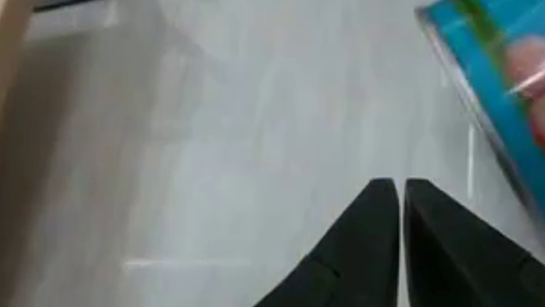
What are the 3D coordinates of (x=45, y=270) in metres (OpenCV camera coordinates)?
(-0.082, 0.042, 0.235)

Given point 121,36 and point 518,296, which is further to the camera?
point 121,36

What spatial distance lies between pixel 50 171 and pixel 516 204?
18.1cm

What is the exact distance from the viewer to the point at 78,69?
26.9 cm

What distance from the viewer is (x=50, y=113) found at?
266 millimetres

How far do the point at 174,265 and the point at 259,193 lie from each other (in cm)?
3.8

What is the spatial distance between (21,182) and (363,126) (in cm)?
14.8

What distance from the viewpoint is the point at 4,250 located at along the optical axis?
0.249 metres

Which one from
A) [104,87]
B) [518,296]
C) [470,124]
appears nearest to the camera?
[518,296]

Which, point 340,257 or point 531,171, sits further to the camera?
point 531,171

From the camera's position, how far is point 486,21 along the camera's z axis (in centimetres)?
11.4

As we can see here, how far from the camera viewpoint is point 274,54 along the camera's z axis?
22.2 centimetres

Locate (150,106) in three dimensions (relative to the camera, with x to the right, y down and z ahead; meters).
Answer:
(-0.047, -0.019, 0.241)

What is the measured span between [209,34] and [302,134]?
0.216 feet

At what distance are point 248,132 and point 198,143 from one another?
0.067 ft

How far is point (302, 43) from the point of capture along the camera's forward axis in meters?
0.217

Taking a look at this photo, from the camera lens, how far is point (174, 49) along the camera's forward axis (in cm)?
24.7

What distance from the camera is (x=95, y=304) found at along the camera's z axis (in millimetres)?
220

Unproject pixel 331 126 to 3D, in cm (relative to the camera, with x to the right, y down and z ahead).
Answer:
(2.0, -0.9, 19.9)

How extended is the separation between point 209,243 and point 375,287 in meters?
0.144

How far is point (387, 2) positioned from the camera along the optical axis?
0.677 ft

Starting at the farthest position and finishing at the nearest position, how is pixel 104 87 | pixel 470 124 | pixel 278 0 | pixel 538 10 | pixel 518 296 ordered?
1. pixel 104 87
2. pixel 278 0
3. pixel 470 124
4. pixel 538 10
5. pixel 518 296

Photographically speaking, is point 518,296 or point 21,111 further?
point 21,111
